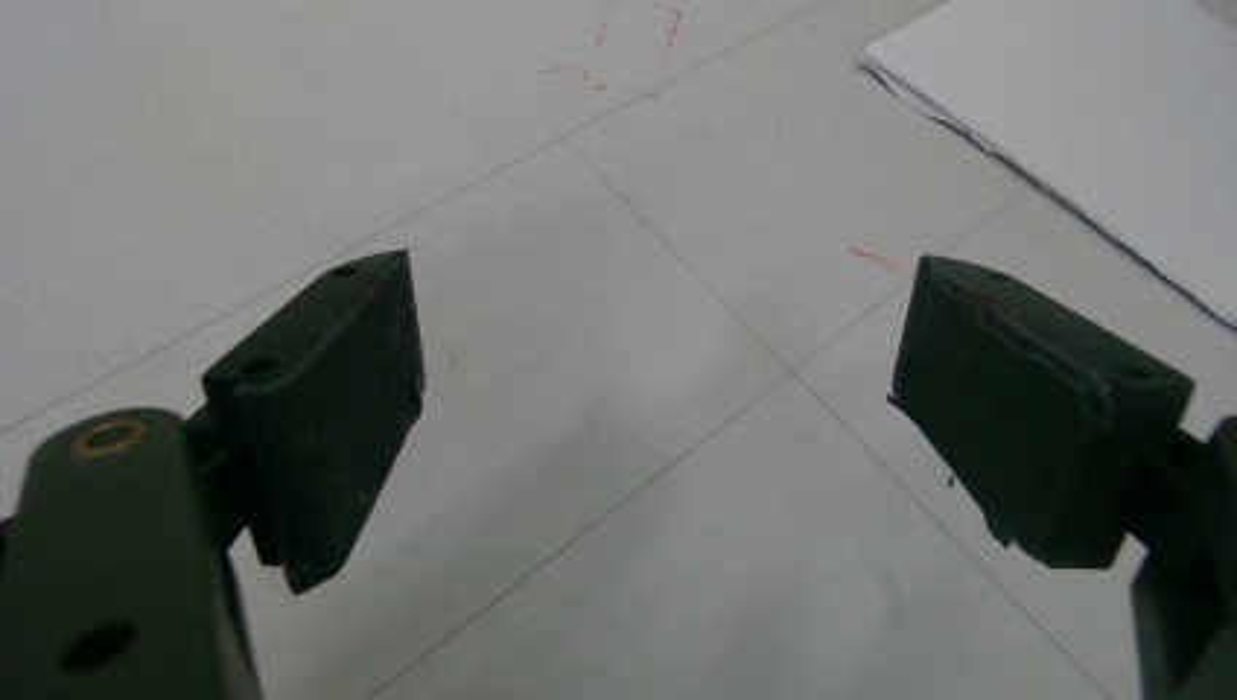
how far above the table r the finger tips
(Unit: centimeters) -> 3.9 cm
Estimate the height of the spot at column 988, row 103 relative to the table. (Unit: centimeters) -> 0.0 cm
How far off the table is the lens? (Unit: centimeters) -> 13.3 cm
